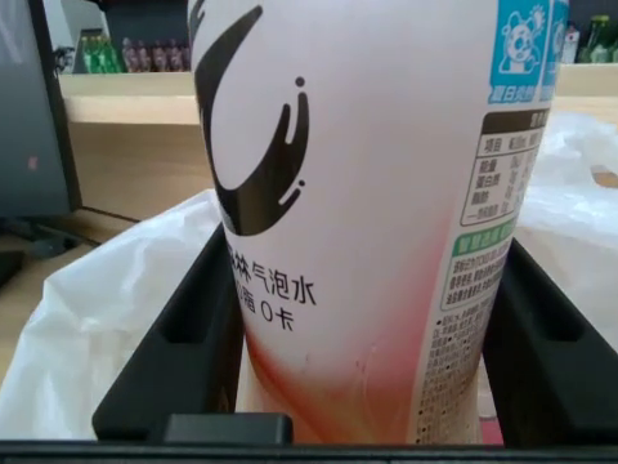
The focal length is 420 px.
Along the optical axis, pixel (102, 53) is offset behind pixel (523, 103) by 171.0 cm.
Looking through the camera, pixel (410, 406) is about 8.4 cm away.
The z-distance from the camera to pixel (341, 386) is 8.1 cm.
